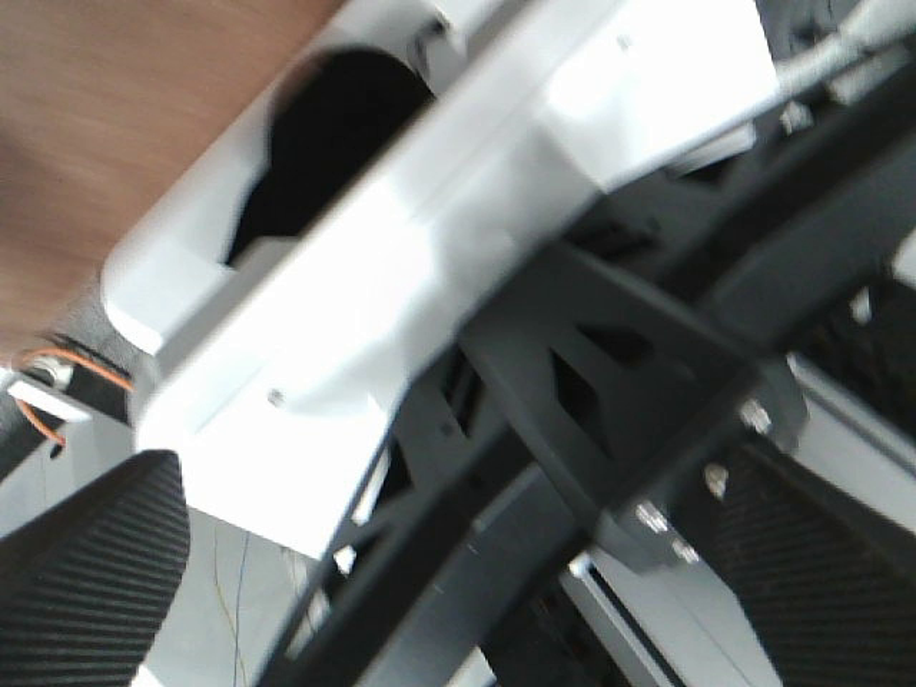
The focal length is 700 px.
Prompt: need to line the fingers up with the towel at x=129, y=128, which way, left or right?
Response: left

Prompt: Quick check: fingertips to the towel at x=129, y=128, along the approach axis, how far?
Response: 49 millimeters

